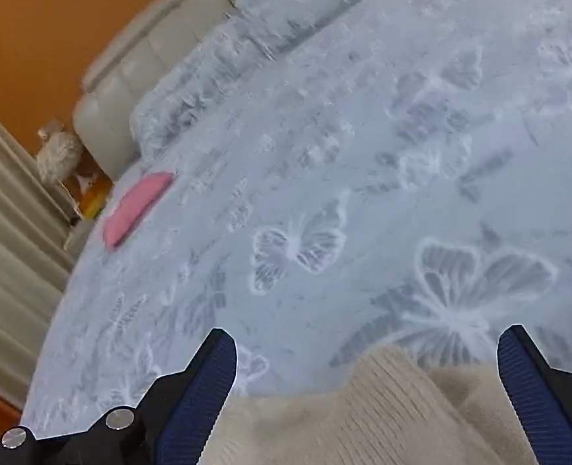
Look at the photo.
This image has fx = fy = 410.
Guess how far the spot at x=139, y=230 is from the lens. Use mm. 893
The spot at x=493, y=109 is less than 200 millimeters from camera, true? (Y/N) N
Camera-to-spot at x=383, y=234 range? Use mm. 325
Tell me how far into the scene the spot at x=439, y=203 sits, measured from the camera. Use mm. 304
